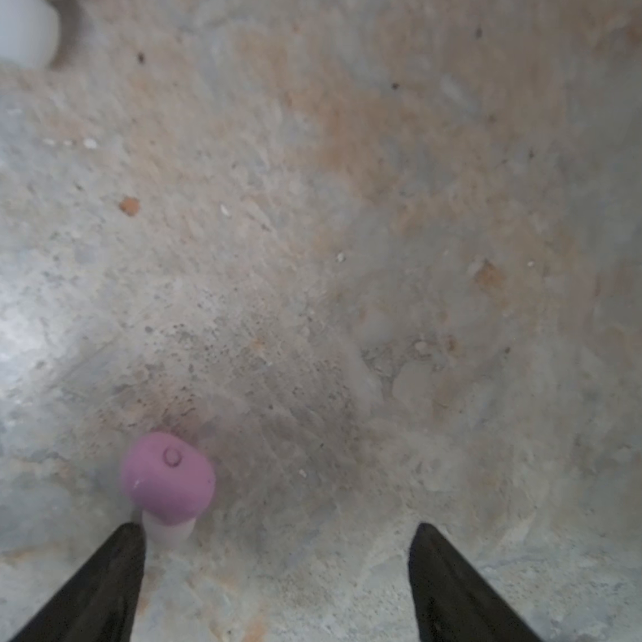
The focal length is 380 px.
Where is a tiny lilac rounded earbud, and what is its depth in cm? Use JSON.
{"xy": [169, 480], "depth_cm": 8.6}
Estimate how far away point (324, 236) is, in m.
0.087
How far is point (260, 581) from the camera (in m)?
0.110
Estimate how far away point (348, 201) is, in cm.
8.6
